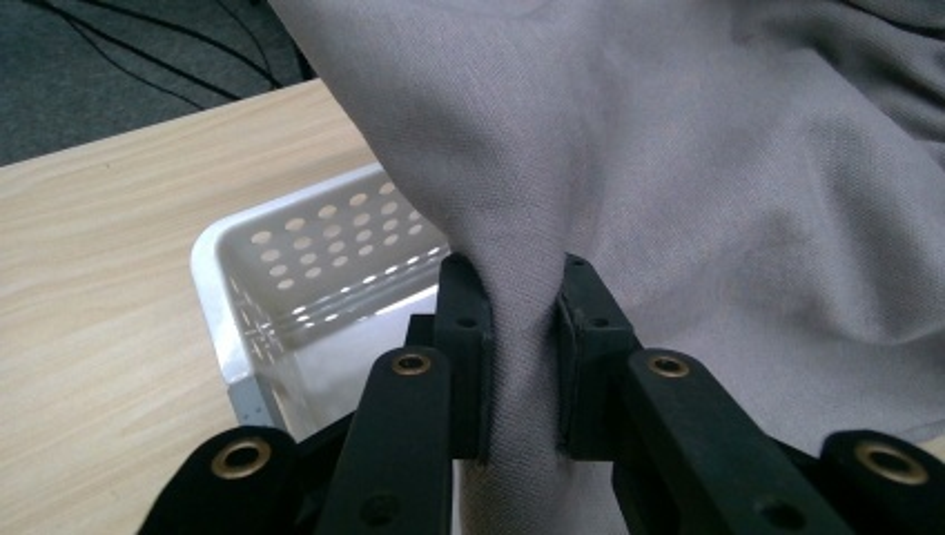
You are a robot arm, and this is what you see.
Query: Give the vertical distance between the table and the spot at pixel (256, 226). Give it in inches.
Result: 3.1 inches
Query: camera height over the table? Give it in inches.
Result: 10.3 inches
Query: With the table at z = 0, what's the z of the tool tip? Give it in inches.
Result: 6.1 inches
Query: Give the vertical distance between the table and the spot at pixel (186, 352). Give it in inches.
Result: 0.0 inches
